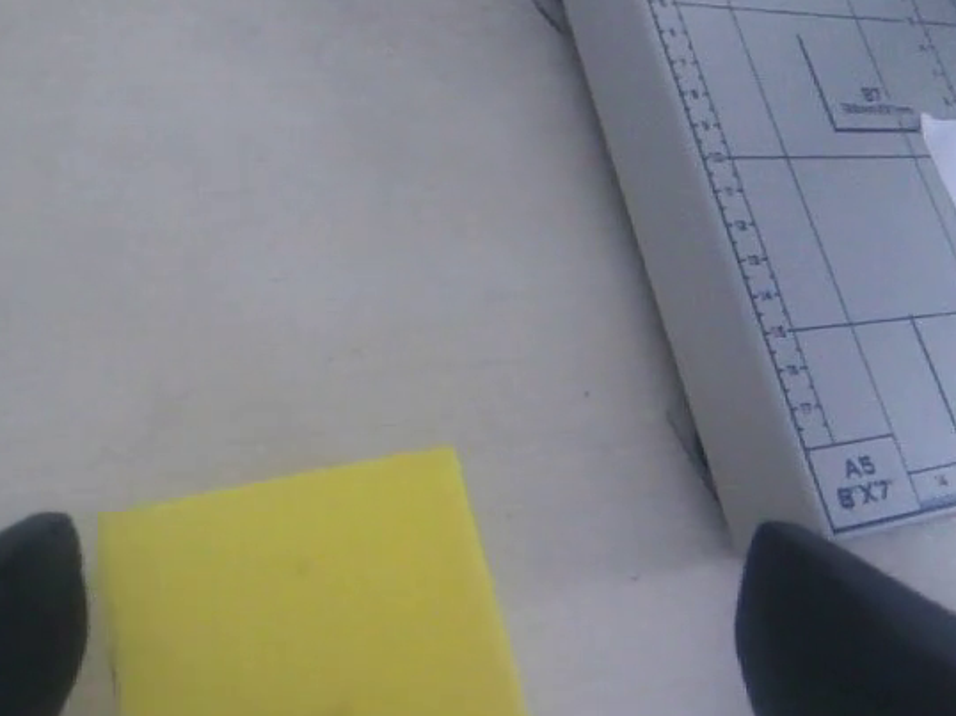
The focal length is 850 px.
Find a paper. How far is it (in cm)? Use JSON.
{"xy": [322, 697], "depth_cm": 13.0}
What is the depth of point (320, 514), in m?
0.14
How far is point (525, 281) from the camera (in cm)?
24.4
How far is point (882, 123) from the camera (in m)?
0.26
